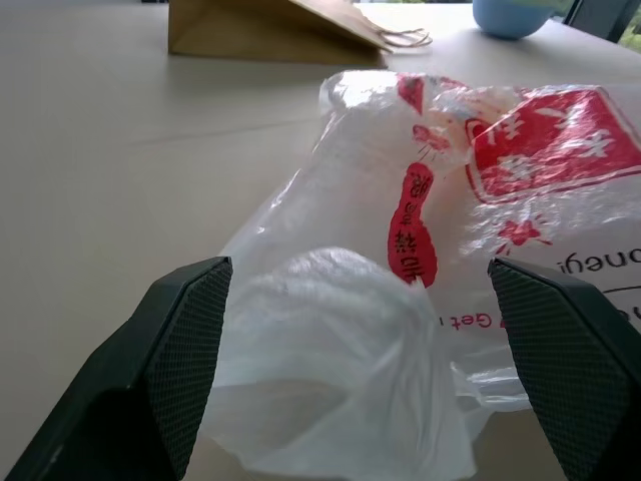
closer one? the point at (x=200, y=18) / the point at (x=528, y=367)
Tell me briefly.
The point at (x=528, y=367) is closer to the camera.
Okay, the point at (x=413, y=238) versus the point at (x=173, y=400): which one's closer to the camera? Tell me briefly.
The point at (x=173, y=400), by the look of it.
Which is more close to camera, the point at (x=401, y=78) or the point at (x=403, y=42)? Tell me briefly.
Looks like the point at (x=401, y=78).
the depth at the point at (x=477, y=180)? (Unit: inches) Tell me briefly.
Looks like 7 inches.
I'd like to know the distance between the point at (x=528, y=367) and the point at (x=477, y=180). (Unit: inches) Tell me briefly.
Roughly 4 inches.
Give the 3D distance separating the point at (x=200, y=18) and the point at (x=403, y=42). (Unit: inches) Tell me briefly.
9 inches or so.
